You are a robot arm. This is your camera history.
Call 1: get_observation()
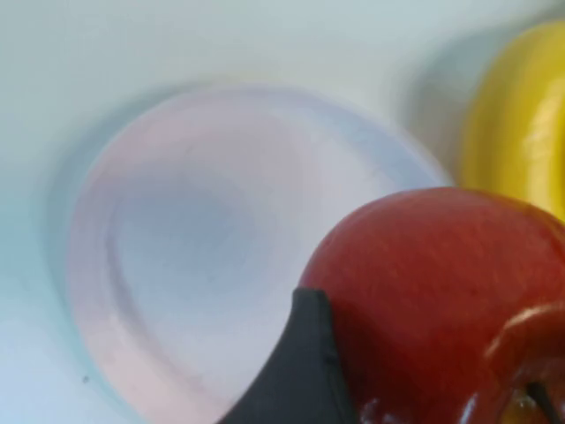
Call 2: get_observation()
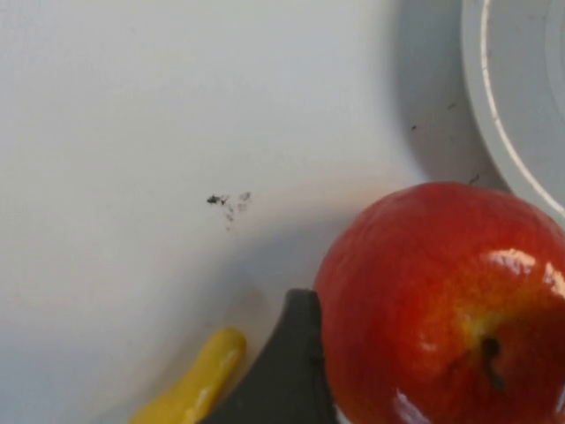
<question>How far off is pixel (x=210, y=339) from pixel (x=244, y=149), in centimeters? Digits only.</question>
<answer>7.2</answer>
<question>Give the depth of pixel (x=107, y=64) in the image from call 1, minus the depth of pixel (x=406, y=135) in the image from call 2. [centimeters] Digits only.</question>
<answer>4.8</answer>
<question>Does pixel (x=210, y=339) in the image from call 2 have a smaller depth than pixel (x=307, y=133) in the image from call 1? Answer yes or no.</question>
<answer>Yes.</answer>
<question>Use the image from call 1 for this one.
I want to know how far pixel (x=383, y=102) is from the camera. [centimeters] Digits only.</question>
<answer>23.2</answer>
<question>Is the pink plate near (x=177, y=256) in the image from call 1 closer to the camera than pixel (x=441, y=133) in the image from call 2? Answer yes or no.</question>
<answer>No.</answer>
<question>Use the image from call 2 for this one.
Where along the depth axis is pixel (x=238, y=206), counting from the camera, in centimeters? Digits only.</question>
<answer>20.4</answer>
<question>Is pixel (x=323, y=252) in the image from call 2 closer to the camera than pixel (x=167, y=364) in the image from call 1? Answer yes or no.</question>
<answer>Yes.</answer>
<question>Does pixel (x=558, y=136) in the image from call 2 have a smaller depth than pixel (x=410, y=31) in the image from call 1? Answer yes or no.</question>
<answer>Yes.</answer>
